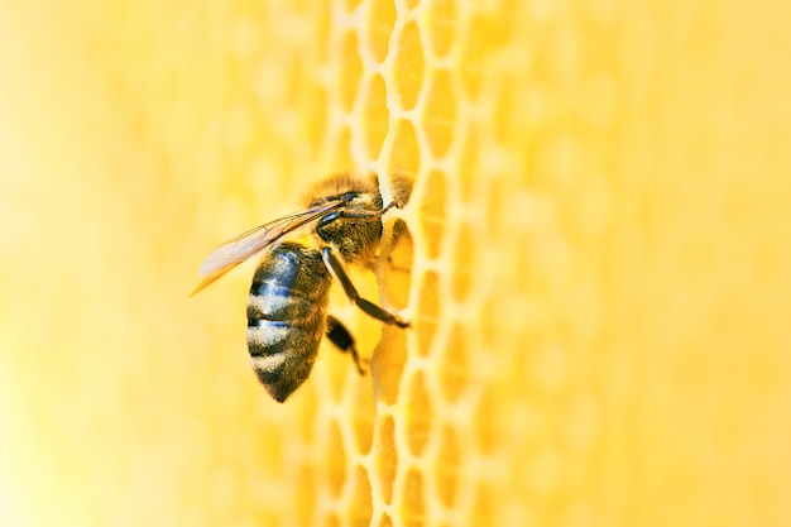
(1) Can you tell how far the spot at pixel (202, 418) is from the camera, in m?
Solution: Approximately 0.090 metres.
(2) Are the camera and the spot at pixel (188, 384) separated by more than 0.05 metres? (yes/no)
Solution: yes
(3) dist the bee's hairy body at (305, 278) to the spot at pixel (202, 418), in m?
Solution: My estimate is 0.022 metres.
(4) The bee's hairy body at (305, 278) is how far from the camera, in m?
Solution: 0.071 metres from the camera.
